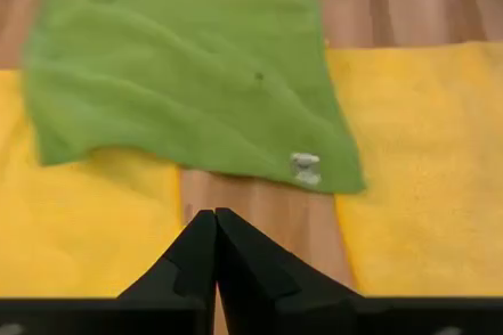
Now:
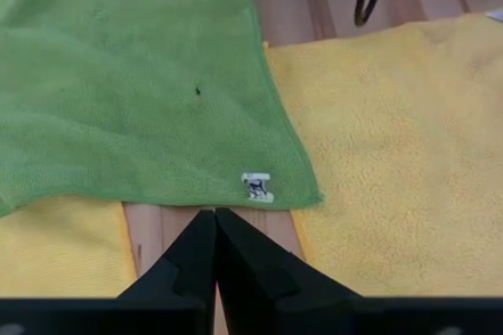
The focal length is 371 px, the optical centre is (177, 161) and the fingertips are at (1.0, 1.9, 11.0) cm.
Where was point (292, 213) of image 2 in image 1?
[336, 197]
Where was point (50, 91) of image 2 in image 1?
[124, 60]
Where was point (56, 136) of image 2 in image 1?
[126, 98]
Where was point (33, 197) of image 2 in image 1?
[100, 148]
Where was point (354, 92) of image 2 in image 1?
[408, 98]
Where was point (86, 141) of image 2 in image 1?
[151, 106]
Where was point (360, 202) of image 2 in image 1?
[403, 195]
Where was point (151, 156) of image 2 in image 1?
[208, 127]
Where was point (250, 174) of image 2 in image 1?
[300, 155]
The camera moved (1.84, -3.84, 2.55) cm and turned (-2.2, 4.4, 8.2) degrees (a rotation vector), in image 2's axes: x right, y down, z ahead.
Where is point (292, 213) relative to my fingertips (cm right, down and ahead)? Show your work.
Match in image 1: (336, 197)
Lens distortion: small
With the camera's turn undone = (336, 197) rotated by (2.2, -4.4, -8.2) degrees = (305, 162)
Disparity in y = 162 − 213 = -51 px
Pixels from centre = 162 − 161 = 1 px
Depth = (focal length × move down − pixels from centre × move ahead) ÷ disparity = (371 × (-3.84) − 1 × 2.55) ÷ (-51) = (-1424.64 − 2.55) ÷ (-51) = -1427.19 ÷ (-51) = 28.0 cm
Right of the camera = (x − centre x) × depth ÷ focal length = (292 − 177) × 28.0 ÷ 371 = 8.7 cm
Down from the camera = (y − centre y) × depth ÷ focal length = (213 − 161) × 28.0 ÷ 371 = 3.9 cm
Offset = (right, down, depth) − fingertips = (8.7, 3.9, 28.0) − (1.0, 1.9, 11.0) = (7.7, 2.0, 17.0) cm
Would closing now pinch that exact spot? no
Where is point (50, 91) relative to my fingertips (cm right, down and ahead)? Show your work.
Match in image 1: (124, 60)
Lens distortion: small
With the camera's turn undone = (124, 60) rotated by (2.2, -4.4, -8.2) degrees = (79, 54)
Disparity in y = 54 − 91 = -37 px
Pixels from centre = 54 − 161 = -107 px
Depth = (focal length × move down − pixels from centre × move ahead) ÷ disparity = (371 × (-3.84) − (-107) × 2.55) ÷ (-37) = (-1424.64 − (-272.85)) ÷ (-37) = -1151.79 ÷ (-37) = 31.1 cm
Right of the camera = (x − centre x) × depth ÷ focal length = (50 − 177) × 31.1 ÷ 371 = -10.6 cm
Down from the camera = (y − centre y) × depth ÷ focal length = (91 − 161) × 31.1 ÷ 371 = -5.9 cm
Offset = (right, down, depth) − fingertips = (-10.6, -5.9, 31.1) − (1.0, 1.9, 11.0) = (-11.6, -7.8, 20.1) cm
Would closing now pinch that exact spot? no
